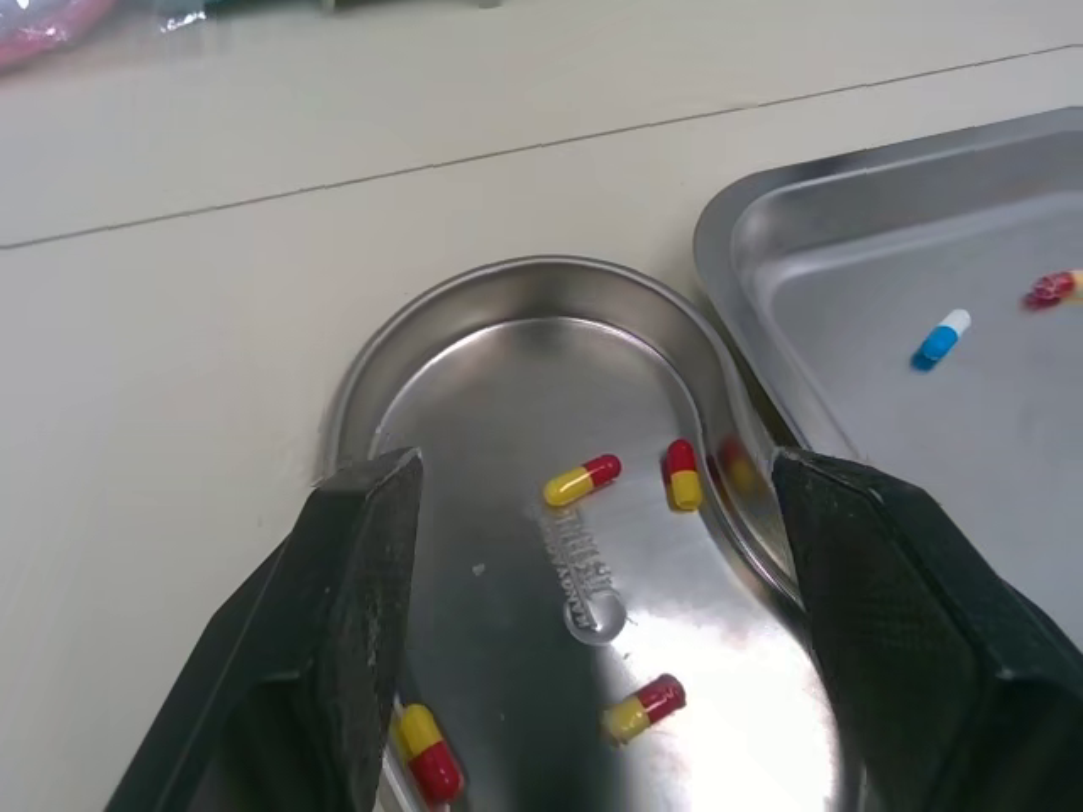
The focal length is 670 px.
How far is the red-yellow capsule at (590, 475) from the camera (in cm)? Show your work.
Actual size ≈ 2.3 cm
Opposite edges: (545, 498), (617, 462)
Apparent size = √((617 - 545)² + (498 - 462)²) = 80 px
Distance from the camera = focal length × actual size / apparent size = 670 × 2.3 / 80 = 19.3 cm
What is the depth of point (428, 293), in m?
0.21
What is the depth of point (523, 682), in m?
0.16
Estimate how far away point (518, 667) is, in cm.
16.3
